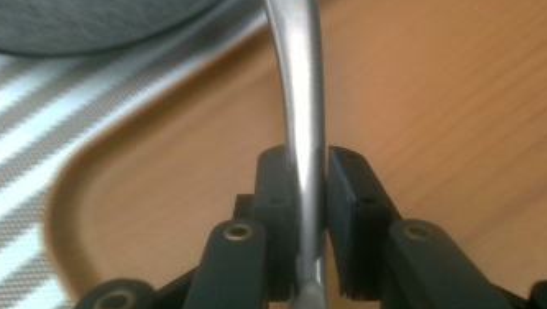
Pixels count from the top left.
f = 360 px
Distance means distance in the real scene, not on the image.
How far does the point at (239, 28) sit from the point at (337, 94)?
5.8 centimeters.
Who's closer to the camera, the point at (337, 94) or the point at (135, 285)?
The point at (135, 285).
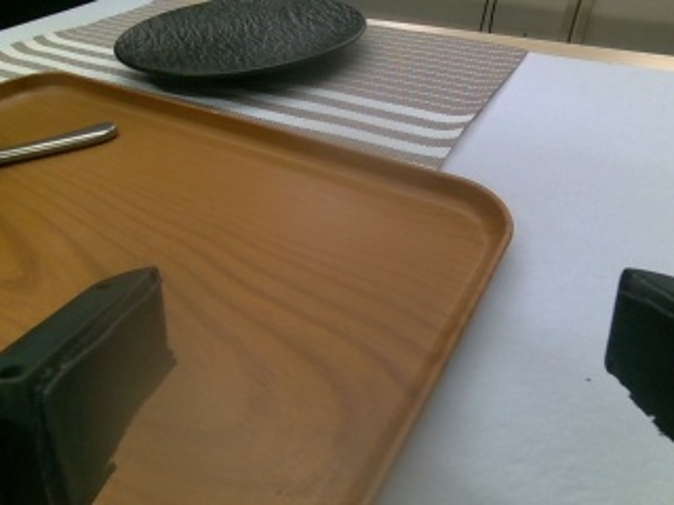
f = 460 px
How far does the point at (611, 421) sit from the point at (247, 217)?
16.7 centimeters.
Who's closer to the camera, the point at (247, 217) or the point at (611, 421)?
The point at (611, 421).
